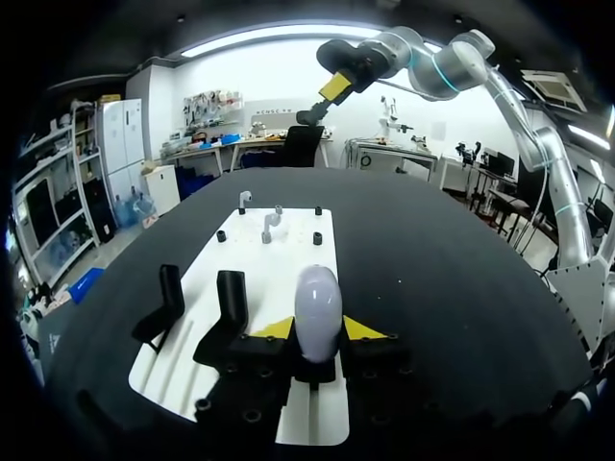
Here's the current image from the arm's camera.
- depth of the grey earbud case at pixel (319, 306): 0.089 meters.
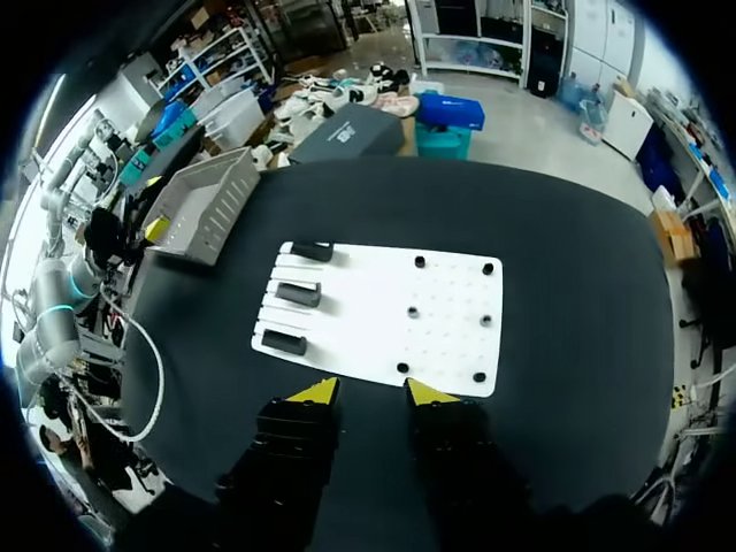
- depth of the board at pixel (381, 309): 0.271 meters.
